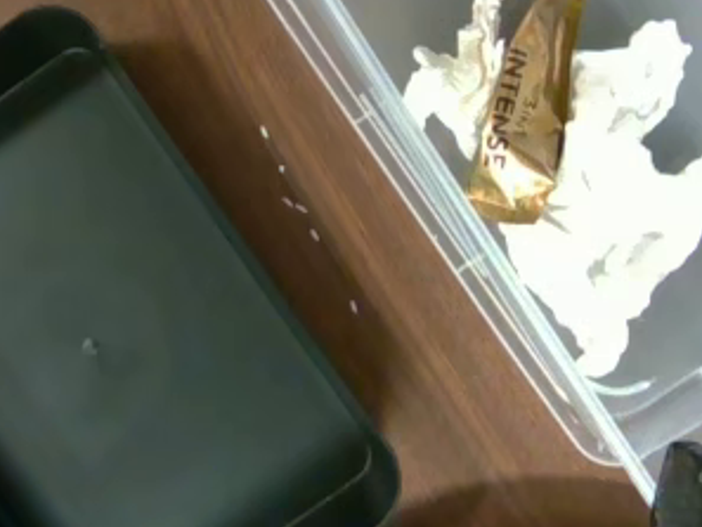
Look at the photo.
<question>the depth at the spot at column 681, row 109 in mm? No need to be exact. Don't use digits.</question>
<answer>three hundred seventy-two millimetres</answer>
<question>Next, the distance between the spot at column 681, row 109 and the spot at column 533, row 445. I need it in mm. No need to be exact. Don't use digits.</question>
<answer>one hundred seventy-four millimetres</answer>
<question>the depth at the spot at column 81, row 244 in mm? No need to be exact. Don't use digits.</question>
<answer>three hundred sixty-one millimetres</answer>
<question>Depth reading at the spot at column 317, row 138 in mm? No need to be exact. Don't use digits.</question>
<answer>three hundred sixty-seven millimetres</answer>
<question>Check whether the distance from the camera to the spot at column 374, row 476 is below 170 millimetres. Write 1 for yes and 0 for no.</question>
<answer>0</answer>
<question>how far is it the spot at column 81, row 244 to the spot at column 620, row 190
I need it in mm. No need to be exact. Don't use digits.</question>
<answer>two hundred forty-nine millimetres</answer>
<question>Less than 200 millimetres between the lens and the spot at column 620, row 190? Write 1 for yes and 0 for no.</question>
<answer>0</answer>
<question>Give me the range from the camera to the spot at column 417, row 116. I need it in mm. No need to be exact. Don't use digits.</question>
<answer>three hundred fifty-two millimetres</answer>
